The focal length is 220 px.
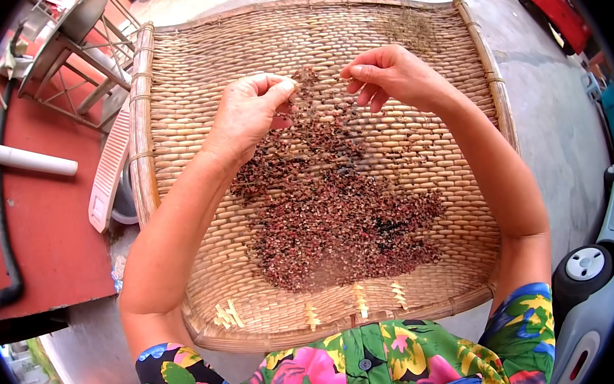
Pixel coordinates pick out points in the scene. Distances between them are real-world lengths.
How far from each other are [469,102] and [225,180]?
25.3cm

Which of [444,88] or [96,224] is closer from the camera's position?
[444,88]

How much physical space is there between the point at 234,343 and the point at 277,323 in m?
0.087

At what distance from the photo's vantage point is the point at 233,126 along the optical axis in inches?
6.99

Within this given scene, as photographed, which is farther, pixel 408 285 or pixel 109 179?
pixel 109 179

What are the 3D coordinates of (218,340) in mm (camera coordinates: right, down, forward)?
(-122, 207, 237)

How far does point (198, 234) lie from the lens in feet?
0.647

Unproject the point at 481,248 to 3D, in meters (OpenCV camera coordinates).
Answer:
(0.295, 0.091, 0.274)

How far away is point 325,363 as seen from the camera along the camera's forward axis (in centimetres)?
19.6

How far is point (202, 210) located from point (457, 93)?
0.893 ft

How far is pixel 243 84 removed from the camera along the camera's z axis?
191 mm

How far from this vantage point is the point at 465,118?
161 millimetres

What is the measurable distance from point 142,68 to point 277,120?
25.3cm

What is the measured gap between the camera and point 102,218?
0.653 m

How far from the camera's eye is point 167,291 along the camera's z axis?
18.1 centimetres

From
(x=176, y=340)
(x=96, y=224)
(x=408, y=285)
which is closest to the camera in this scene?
(x=176, y=340)

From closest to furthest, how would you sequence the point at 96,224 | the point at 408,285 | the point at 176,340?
the point at 176,340
the point at 408,285
the point at 96,224

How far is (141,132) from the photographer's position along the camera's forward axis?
231 millimetres

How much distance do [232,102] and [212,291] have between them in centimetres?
28.1

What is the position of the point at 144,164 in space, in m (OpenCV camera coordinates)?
(-0.214, -0.038, 0.231)

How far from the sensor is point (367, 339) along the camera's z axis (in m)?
0.217

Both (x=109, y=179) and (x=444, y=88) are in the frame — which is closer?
(x=444, y=88)

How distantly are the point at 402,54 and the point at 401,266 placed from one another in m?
0.330
